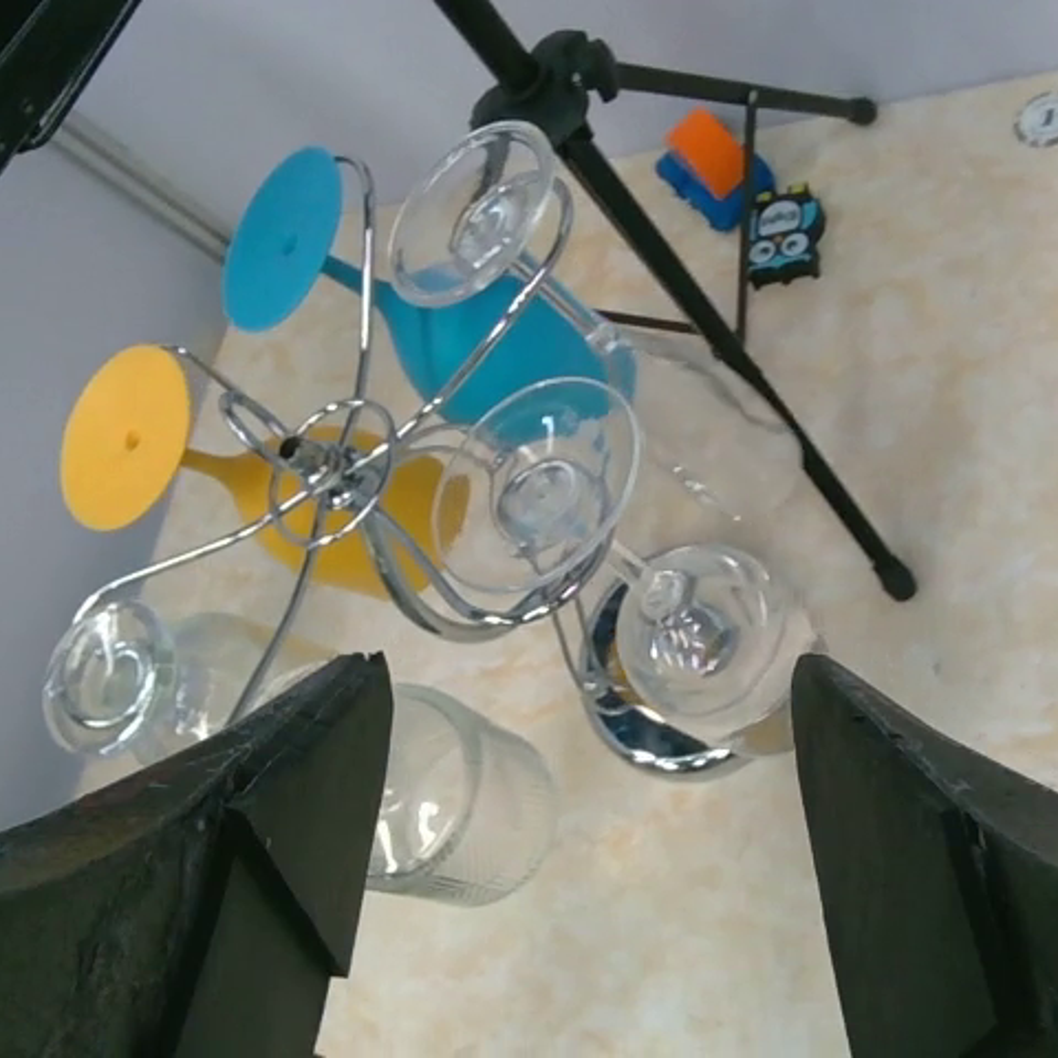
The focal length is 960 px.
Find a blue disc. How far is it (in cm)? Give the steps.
Location: (294, 214)
Edges: (244, 330), (323, 147)
Size in pixels = sqrt((323 - 244)^2 + (330 - 147)^2) = 199 px
Physical size ≈ 7.4 cm
Distance from the camera = focal length * physical size / size in pixels = 960 * 7.4 / 199 = 35.7 cm
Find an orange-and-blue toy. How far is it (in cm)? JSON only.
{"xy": [702, 164], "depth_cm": 64.9}
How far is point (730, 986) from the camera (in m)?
0.523
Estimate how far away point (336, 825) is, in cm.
11.8
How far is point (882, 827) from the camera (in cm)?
10.0
